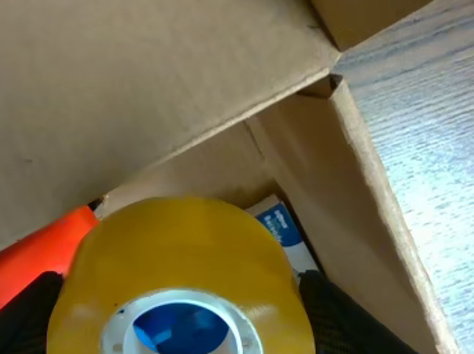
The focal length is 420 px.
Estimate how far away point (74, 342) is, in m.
0.075
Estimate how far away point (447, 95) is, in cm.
19.7
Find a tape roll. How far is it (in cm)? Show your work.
Pixel: (178, 247)
Endpoints: (62, 287), (296, 287)
Span in the image = 296 - 62 = 234 px
True span ≈ 4.3 cm
Depth = focal length × true span / span in the image = 420 × 4.3 / 234 = 7.7 cm
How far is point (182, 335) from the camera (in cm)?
8.2
